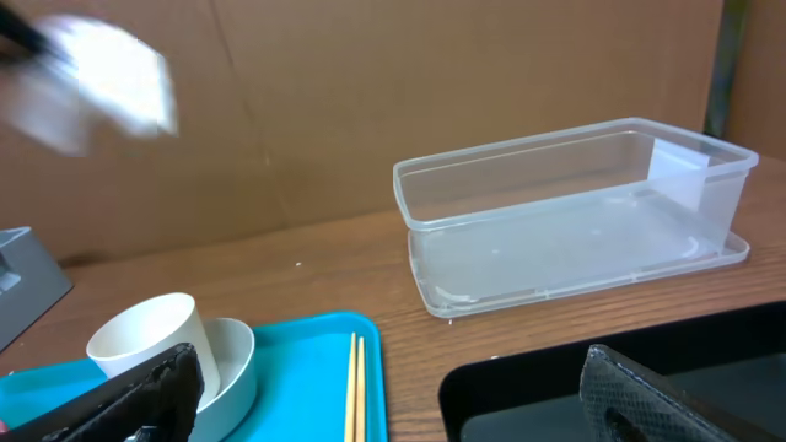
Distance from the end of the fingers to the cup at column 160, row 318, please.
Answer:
Approximately 29.2 cm
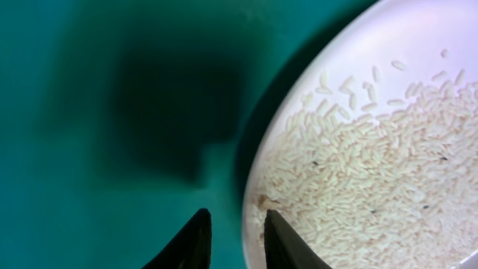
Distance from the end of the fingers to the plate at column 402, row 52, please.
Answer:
Approximately 9.4 cm
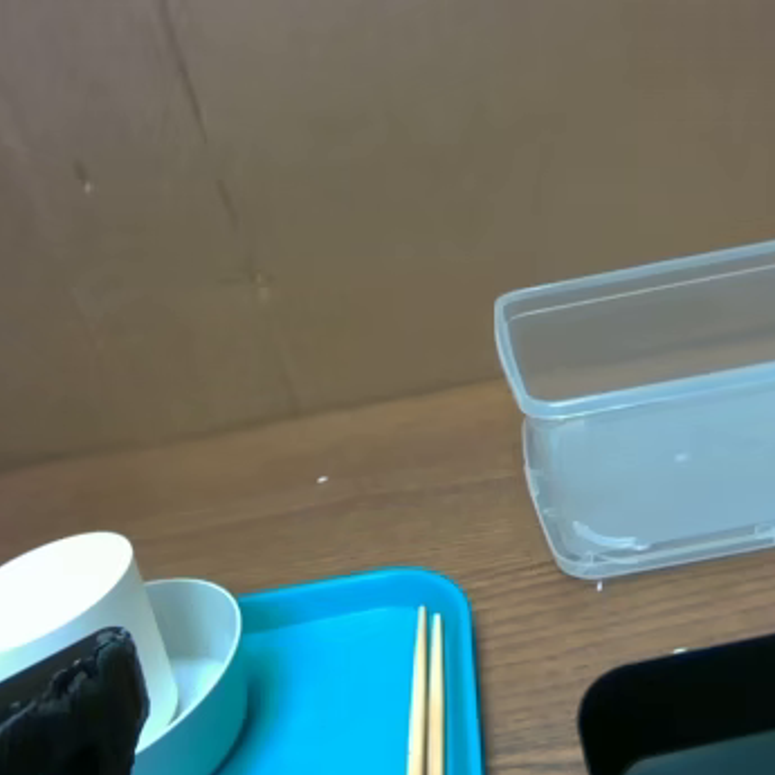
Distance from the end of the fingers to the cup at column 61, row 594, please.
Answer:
Approximately 27.2 cm
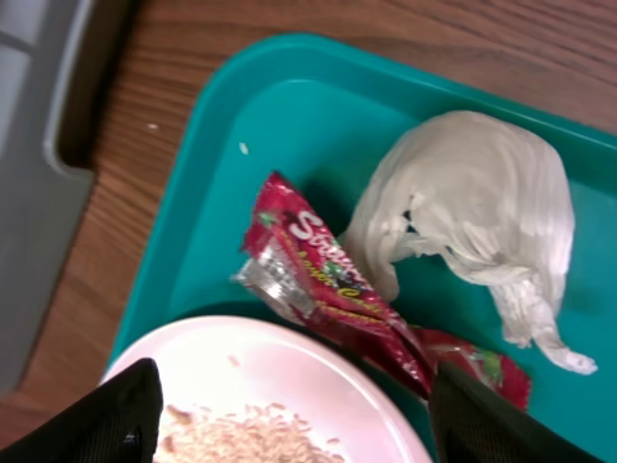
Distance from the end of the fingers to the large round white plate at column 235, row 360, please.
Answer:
Approximately 11.2 cm
